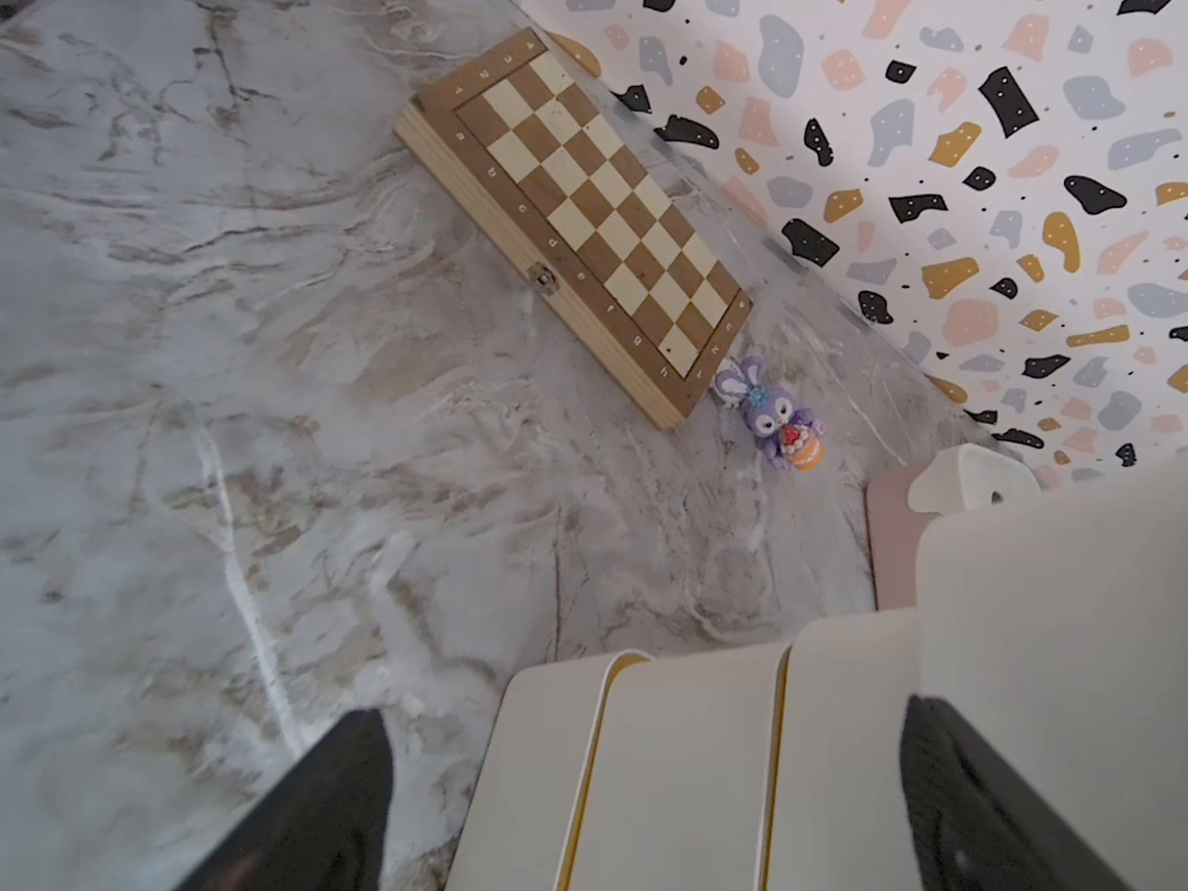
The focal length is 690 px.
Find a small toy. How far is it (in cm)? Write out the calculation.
Pixel: (783, 428)
Edges: (721, 362), (815, 465)
Apparent span = √((815 − 721)² + (465 − 362)²) = 139 px
Real span ≈ 9.5 cm
Depth = focal length × real span ÷ apparent span = 690 × 9.5 ÷ 139 = 47.2 cm
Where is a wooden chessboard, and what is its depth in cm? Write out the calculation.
Pixel: (504, 129)
Edges: (456, 72), (716, 367)
Apparent span = √((716 − 456)² + (367 − 72)²) = 393 px
Real span ≈ 23.5 cm
Depth = focal length × real span ÷ apparent span = 690 × 23.5 ÷ 393 = 41.3 cm
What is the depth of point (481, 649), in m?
0.338
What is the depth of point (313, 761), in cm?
8.2
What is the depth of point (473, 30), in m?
0.469
